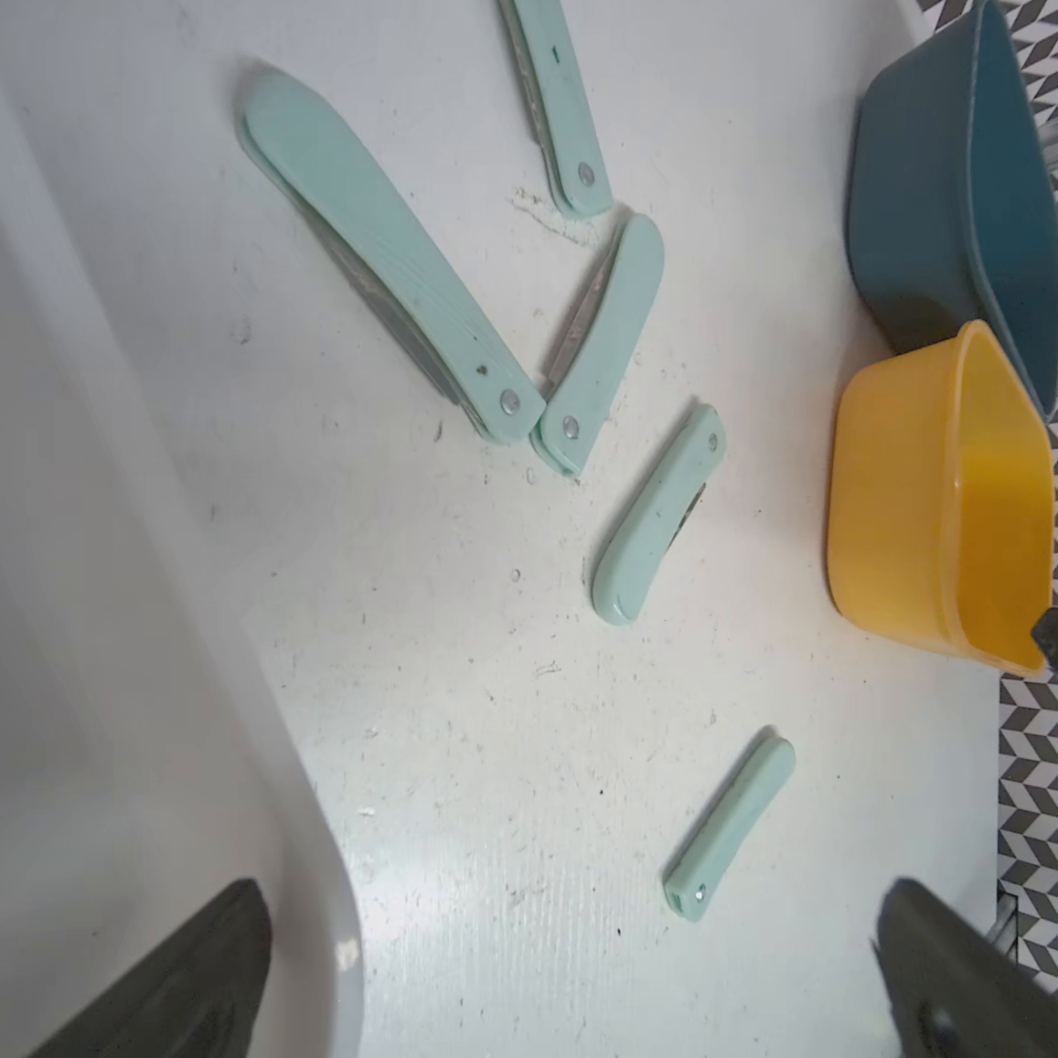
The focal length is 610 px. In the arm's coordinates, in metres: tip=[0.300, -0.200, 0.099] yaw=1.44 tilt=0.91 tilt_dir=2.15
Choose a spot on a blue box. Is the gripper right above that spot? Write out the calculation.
Blue box: pixel (945, 180)
Spot straight below the gripper: (324, 784)
Offset right in the picture ≈ 0.302 m
Offset up in the picture ≈ 0.250 m
Picture right, in the arm's axes = (cos(yaw), sin(yaw)) = (cos(1.44), sin(1.44)) = (0.130, 0.991)
Picture up, in the arm's axes = (-sin(yaw), cos(yaw)) = (-0.991, 0.130)
Move = offset right × picture right + offset up × picture up = 0.302 × (0.130, 0.991) + 0.250 × (-0.991, 0.130) = (-0.208, 0.332) m
New position = tip + move = (0.300, -0.200) + (-0.208, 0.332) = (0.092, 0.132) m
Distance to move = √((-0.208)² + 0.332²) = 0.392 m
Lined up (within 0.02 m)? 0.392 ≥ 0.02, so no
